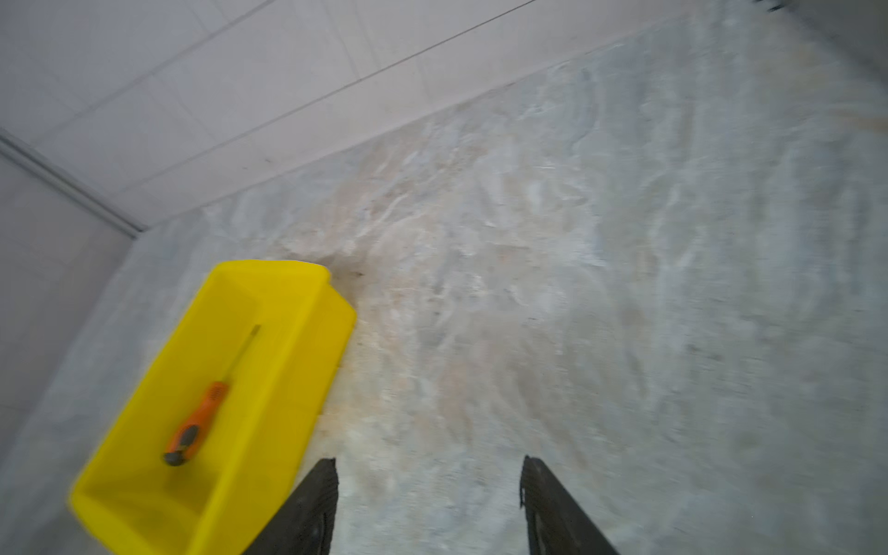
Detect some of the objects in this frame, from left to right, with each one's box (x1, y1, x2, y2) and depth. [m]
1. yellow plastic bin: [69, 260, 356, 555]; 0.226 m
2. orange screwdriver: [163, 324, 260, 466]; 0.329 m

